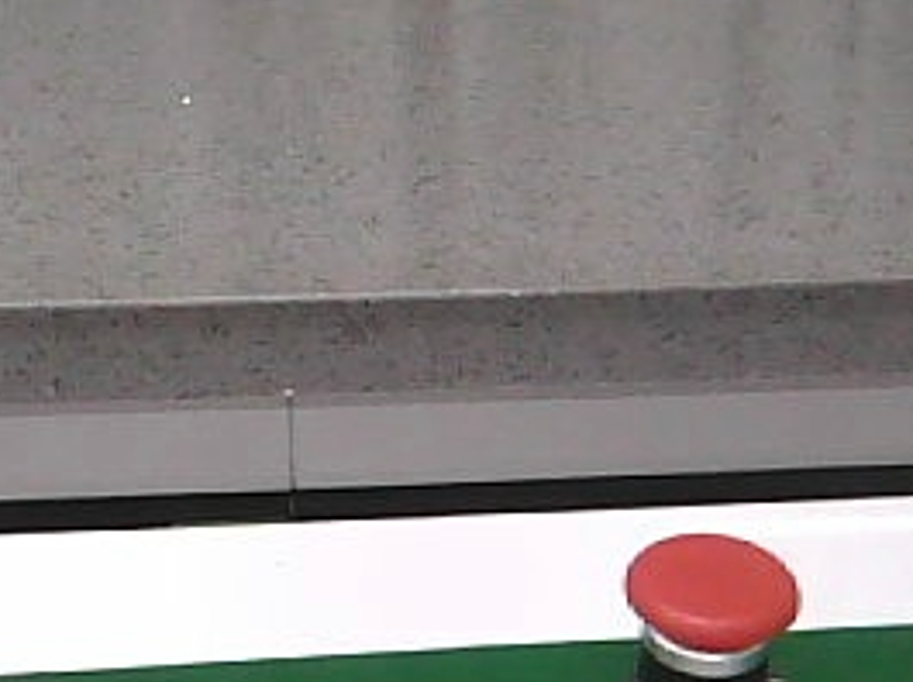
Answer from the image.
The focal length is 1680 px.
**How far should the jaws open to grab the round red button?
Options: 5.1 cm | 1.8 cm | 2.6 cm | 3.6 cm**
3.6 cm

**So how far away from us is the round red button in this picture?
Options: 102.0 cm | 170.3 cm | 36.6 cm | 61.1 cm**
36.6 cm

